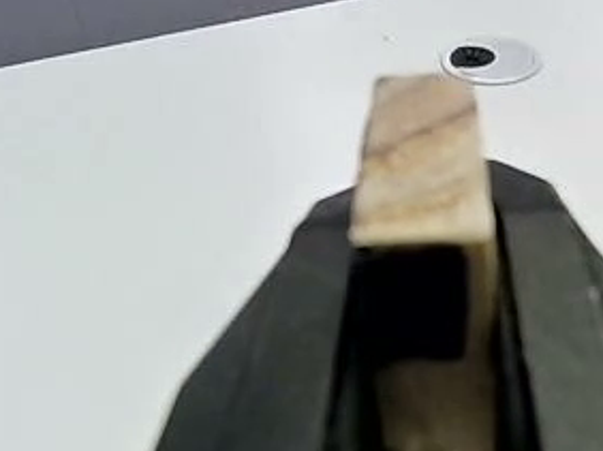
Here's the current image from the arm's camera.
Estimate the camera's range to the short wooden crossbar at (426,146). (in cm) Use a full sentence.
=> The depth of the short wooden crossbar at (426,146) is 7 cm.
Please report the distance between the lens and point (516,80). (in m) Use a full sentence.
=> Point (516,80) has a depth from the camera of 0.32 m.
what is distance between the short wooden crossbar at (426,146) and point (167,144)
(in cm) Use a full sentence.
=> From the short wooden crossbar at (426,146) to point (167,144) it is 24 cm.
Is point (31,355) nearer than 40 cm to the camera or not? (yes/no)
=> yes
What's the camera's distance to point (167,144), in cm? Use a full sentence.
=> Point (167,144) lies at roughly 30 cm from the camera.
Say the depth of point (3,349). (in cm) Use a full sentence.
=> From the lens, point (3,349) is about 23 cm away.
